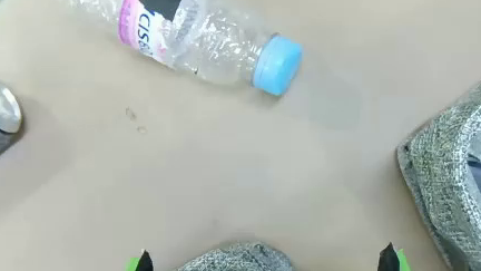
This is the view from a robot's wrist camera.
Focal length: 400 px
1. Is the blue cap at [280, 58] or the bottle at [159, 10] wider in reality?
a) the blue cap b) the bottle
b)
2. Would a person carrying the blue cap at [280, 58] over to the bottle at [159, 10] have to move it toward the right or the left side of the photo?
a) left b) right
a)
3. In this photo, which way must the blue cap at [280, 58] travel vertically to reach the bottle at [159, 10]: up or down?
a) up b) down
a)
